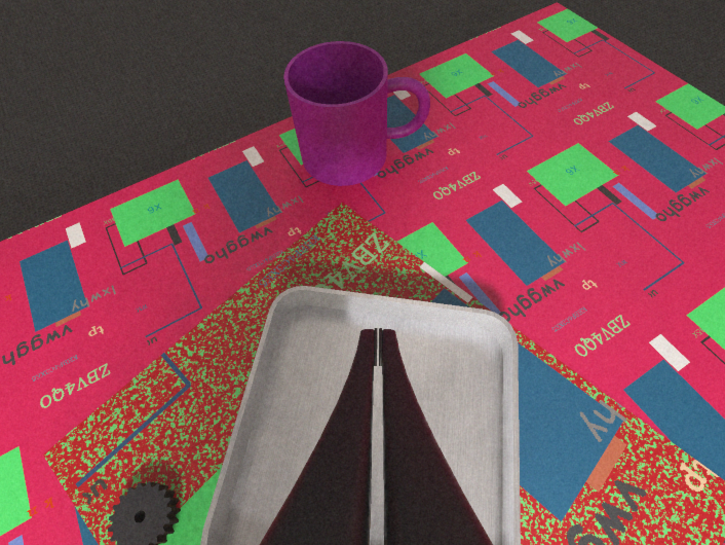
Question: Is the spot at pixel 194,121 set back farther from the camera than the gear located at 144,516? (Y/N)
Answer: Y

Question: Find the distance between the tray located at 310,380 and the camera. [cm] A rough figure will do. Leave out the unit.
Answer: 29

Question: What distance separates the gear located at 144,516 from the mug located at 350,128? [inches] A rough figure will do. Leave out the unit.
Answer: 12

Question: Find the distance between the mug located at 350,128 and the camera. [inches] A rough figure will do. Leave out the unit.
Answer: 13

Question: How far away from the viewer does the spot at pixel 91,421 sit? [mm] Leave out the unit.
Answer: 286

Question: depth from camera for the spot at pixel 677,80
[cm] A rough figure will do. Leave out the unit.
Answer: 43

